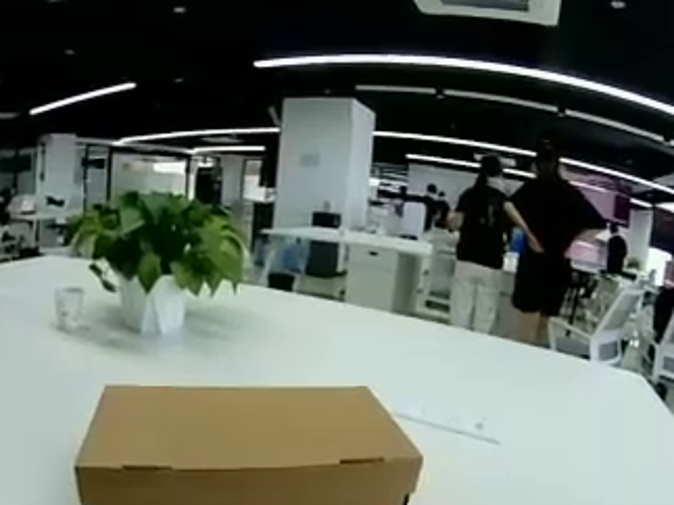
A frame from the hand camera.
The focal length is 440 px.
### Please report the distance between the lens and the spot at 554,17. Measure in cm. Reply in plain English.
The spot at 554,17 has a depth from the camera of 233.6 cm.

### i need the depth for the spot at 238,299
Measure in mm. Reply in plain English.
From the lens, the spot at 238,299 is about 1221 mm away.

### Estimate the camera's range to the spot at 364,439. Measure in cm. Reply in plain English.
The spot at 364,439 is at a depth of 37.4 cm.

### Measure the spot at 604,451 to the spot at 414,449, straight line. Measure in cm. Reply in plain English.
The spot at 604,451 and the spot at 414,449 sit about 43.0 cm from each other.

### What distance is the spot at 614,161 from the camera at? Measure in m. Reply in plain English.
Along the camera's viewing axis, the spot at 614,161 is 5.818 m out.

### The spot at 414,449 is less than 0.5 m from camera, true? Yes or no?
yes

